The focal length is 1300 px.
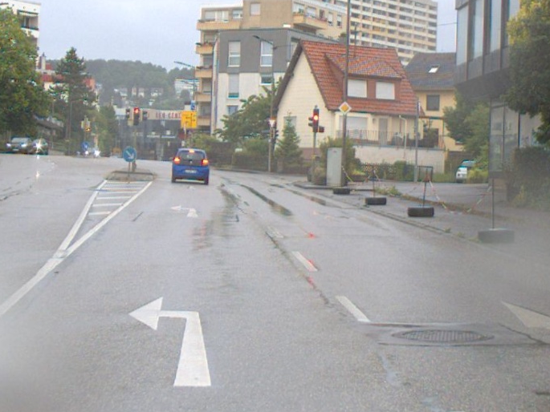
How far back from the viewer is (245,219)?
26.8m

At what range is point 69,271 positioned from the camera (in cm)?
1528

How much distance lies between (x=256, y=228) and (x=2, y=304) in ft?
40.9

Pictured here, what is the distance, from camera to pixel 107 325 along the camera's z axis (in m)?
11.1

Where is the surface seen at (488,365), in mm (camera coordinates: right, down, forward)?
(1516, 1080, 9272)

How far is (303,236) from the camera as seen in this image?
22.2m

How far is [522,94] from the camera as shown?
3083 centimetres

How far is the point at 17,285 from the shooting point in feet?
45.0

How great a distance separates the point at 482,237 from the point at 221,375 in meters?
14.0

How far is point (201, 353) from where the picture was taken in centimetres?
955

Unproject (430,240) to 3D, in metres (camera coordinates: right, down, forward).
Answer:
(2.64, 0.55, 21.99)

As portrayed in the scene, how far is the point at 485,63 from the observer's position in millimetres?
45061

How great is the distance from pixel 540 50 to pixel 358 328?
20396 millimetres

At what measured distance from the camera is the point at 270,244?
20.4 m

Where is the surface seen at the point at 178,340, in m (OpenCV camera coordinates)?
(-0.75, 0.99, 10.08)
